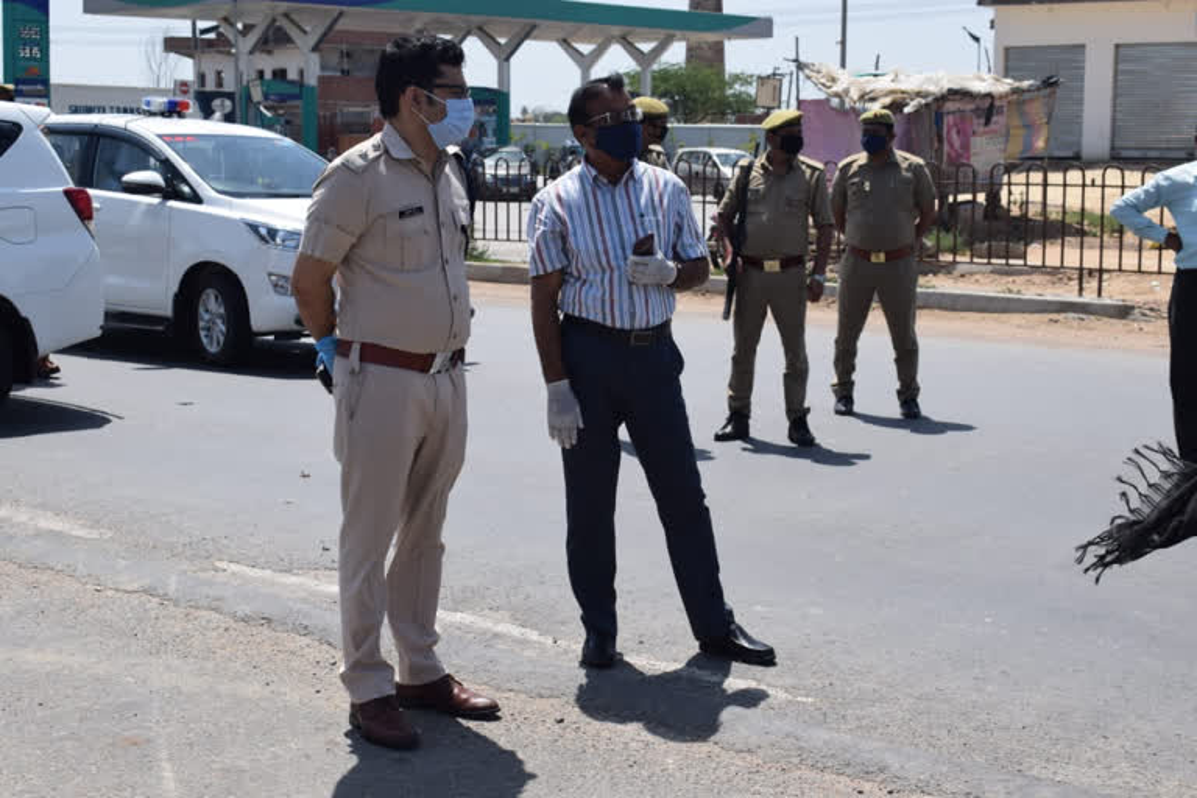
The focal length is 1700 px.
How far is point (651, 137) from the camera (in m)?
9.055
